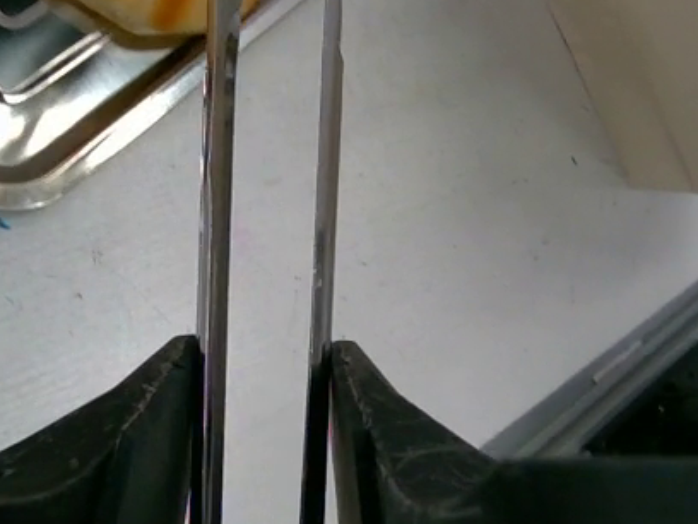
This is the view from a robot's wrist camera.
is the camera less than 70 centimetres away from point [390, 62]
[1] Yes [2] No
1

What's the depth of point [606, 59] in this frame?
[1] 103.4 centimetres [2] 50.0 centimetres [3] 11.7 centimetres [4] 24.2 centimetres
2

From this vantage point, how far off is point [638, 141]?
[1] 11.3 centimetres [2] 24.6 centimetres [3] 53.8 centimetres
3

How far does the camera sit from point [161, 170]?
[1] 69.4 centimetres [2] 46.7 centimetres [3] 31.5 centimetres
3

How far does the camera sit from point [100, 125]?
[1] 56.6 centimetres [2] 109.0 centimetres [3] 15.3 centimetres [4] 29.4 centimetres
4

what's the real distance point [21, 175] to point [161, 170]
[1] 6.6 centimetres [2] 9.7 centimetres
1

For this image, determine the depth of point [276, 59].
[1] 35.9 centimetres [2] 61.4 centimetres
1

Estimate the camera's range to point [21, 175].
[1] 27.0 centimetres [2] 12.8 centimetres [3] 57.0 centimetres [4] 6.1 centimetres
1

